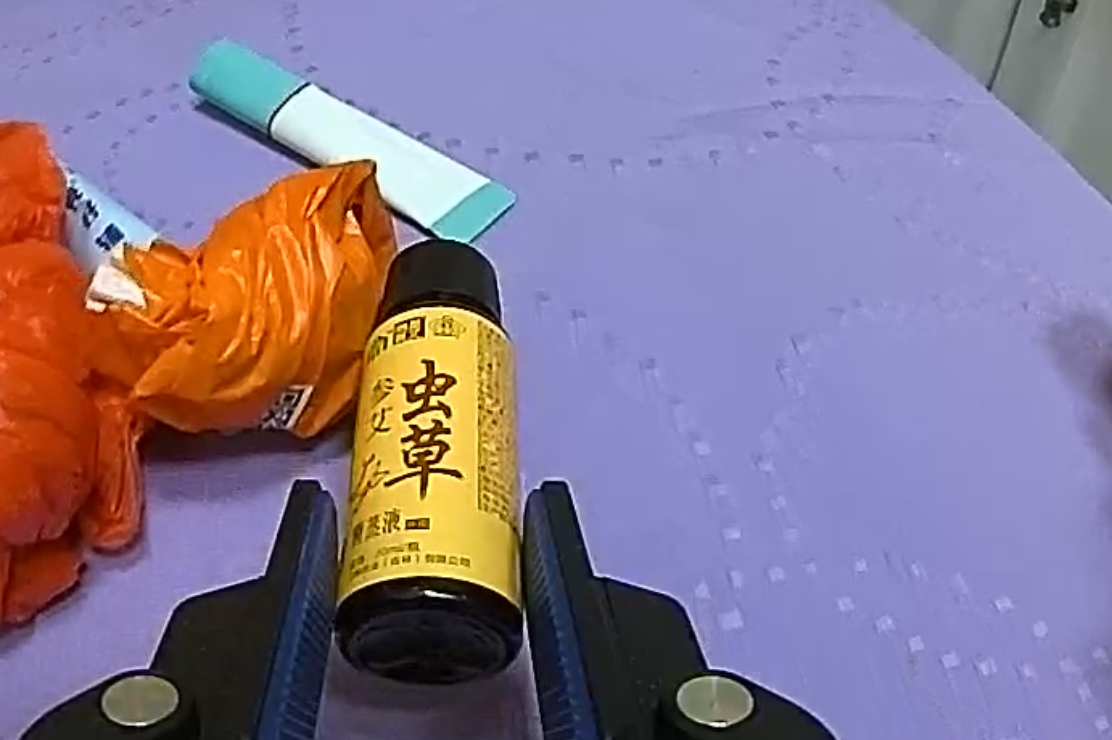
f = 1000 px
> Can you tell whether the yellow-labelled brown bottle at [433, 454] is broader than 0.88cm?
yep
